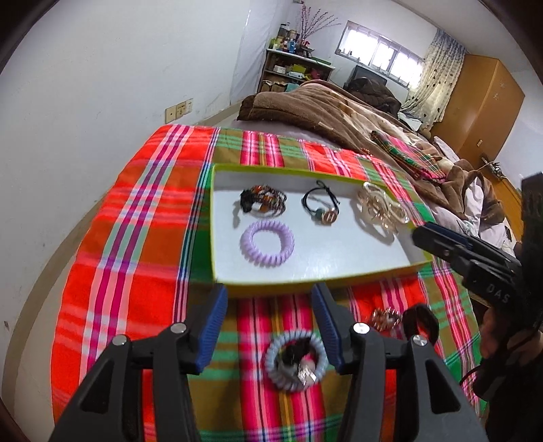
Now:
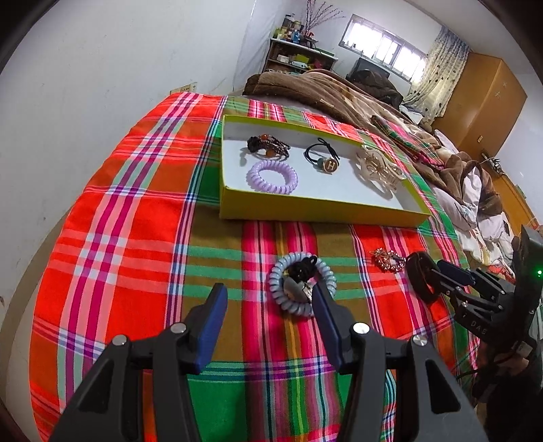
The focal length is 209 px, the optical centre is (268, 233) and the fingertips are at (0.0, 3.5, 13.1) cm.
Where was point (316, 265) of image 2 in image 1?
[310, 342]
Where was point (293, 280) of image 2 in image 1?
[286, 366]
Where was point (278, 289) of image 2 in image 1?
[273, 370]
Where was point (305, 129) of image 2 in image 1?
[303, 172]
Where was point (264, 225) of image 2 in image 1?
[259, 301]
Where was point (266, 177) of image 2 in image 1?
[260, 245]
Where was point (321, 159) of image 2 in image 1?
[320, 210]
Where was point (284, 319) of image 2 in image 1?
[278, 394]
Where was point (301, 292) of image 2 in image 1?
[294, 376]
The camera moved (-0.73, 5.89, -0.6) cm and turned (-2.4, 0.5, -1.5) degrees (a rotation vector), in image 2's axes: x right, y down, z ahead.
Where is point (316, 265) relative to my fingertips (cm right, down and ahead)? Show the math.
Same point in image 1: (310, 342)
Lens distortion: too large to triangulate
Depth by eye ≈ 16.4 cm
Right of the camera = (x − centre x) × depth ÷ focal length = (316 − 268) × 16.4 ÷ 209 = 3.8 cm
Down from the camera = (y − centre y) × depth ÷ focal length = (265 − 233) × 16.4 ÷ 209 = 2.5 cm
From the fingertips = (right, down, depth) − fingertips = (3.8, 2.5, 16.4) − (0.0, 3.5, 13.1) = (3.8, -1.0, 3.3) cm
Is that point where the fingertips would close? no
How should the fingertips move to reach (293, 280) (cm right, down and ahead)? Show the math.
Same point in image 1: (286, 366)
Lens distortion: too large to triangulate
Depth by eye ≈ 13.6 cm
Right of the camera = (x − centre x) × depth ÷ focal length = (293 − 268) × 13.6 ÷ 209 = 1.6 cm
Down from the camera = (y − centre y) × depth ÷ focal length = (280 − 233) × 13.6 ÷ 209 = 3.1 cm
From the fingertips = (right, down, depth) − fingertips = (1.6, 3.1, 13.6) − (0.0, 3.5, 13.1) = (1.6, -0.4, 0.5) cm
Is that point where the fingertips would close? maybe
